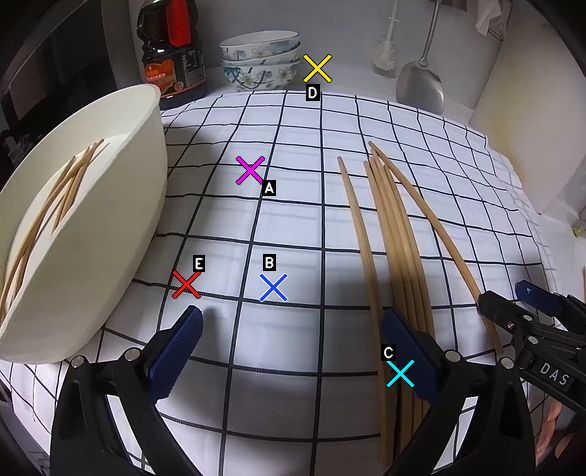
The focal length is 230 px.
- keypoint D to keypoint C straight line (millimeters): 441
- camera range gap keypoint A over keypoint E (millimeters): 57
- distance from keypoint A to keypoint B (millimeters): 107
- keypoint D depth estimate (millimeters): 309
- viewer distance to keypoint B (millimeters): 131
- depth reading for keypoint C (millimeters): 103
